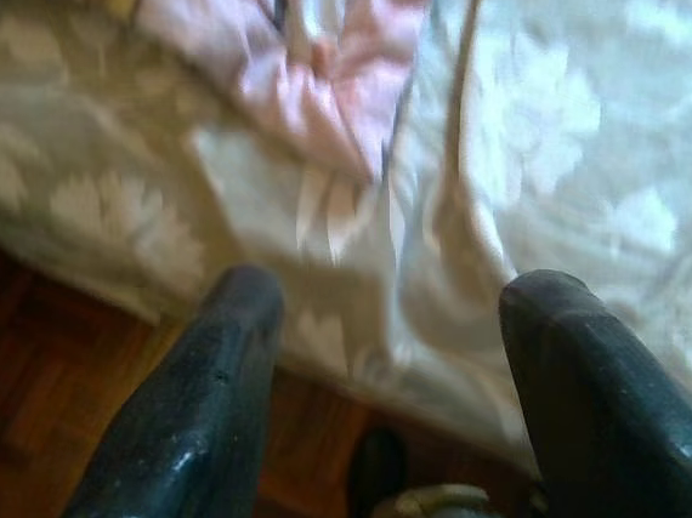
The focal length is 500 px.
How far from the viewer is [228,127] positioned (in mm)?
268

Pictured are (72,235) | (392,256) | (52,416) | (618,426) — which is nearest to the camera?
(618,426)

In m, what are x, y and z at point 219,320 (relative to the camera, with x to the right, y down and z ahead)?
(-0.019, 0.009, 0.075)

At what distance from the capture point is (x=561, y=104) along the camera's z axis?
11.11 inches

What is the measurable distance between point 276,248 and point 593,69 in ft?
0.710

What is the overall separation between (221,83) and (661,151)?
0.253 metres

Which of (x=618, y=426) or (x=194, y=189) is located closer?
(x=618, y=426)

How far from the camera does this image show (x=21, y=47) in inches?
10.89

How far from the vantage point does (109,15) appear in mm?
274

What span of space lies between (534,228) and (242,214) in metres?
0.160

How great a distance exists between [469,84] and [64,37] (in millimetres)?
227

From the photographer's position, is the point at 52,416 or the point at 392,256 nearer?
the point at 392,256

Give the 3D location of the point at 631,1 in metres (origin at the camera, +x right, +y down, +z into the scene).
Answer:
(0.180, -0.162, 0.303)

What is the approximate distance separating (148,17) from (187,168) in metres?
0.075

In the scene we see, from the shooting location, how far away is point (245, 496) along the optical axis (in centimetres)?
7.1

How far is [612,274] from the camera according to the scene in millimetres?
266

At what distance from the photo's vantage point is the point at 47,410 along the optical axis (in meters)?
0.678

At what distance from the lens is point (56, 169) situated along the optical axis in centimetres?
28.4

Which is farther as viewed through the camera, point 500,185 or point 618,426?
point 500,185

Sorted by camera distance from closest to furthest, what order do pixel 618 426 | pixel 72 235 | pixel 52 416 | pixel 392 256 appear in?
pixel 618 426 → pixel 392 256 → pixel 72 235 → pixel 52 416

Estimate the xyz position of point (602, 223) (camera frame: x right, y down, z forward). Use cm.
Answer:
(14.4, -2.0, 27.0)

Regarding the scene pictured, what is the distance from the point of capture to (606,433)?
0.062 meters
